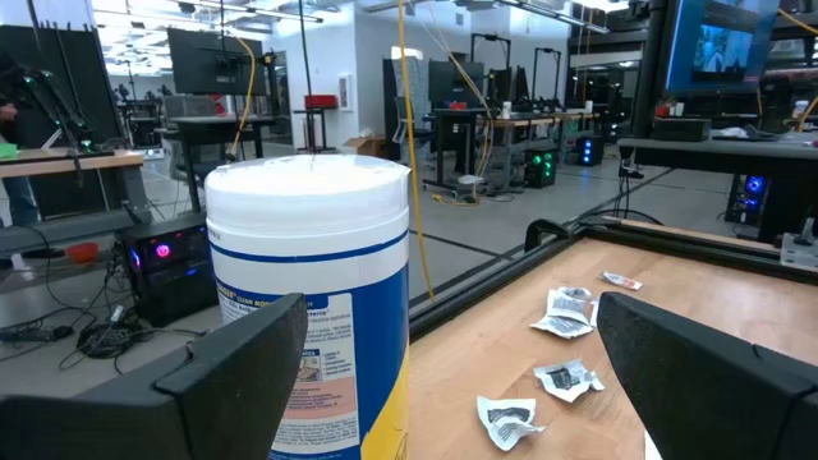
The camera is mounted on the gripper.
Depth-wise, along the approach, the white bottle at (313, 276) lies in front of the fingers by 6.9 cm.
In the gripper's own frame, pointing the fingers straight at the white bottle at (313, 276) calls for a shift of 5.4 cm to the left and 2.5 cm down.
